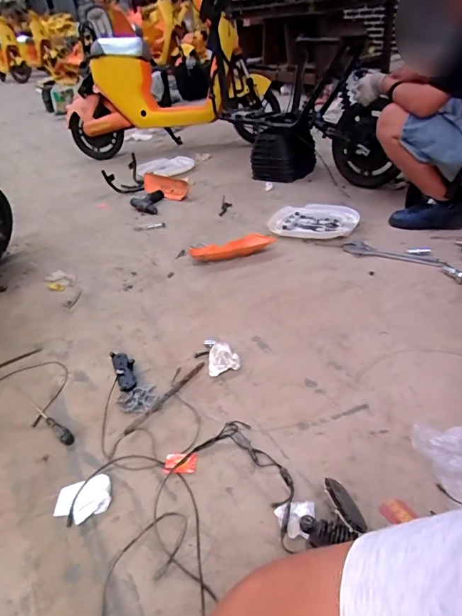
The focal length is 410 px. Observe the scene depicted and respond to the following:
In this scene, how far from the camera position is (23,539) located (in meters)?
0.791

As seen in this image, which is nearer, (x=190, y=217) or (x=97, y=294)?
(x=97, y=294)

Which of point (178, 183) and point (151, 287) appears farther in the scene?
point (178, 183)

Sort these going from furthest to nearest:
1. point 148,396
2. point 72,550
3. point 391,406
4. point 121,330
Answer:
1. point 121,330
2. point 148,396
3. point 391,406
4. point 72,550

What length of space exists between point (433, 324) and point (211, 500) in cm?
77.0

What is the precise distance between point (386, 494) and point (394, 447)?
0.118 meters

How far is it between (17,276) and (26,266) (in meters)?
0.074

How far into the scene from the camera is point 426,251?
4.762ft

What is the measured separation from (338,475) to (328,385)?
24.9cm

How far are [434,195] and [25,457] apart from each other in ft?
5.188

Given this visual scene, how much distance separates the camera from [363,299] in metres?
1.305

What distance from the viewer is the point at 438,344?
1.092 meters

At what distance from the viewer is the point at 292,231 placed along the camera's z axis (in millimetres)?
1653

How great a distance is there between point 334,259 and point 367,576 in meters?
1.366

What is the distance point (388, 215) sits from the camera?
1.795 meters

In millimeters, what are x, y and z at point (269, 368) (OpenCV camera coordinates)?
(102, 161, 1085)

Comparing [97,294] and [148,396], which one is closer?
[148,396]

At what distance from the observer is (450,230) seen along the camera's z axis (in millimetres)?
1576

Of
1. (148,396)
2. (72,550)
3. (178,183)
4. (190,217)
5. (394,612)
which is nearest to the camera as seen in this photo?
(394,612)

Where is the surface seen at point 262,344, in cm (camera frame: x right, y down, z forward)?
(8.9, 10.5, 116.4)

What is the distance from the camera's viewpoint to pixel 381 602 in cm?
17.5

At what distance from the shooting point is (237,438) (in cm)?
90.4

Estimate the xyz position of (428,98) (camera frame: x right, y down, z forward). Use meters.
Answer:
(0.639, -0.676, 1.343)
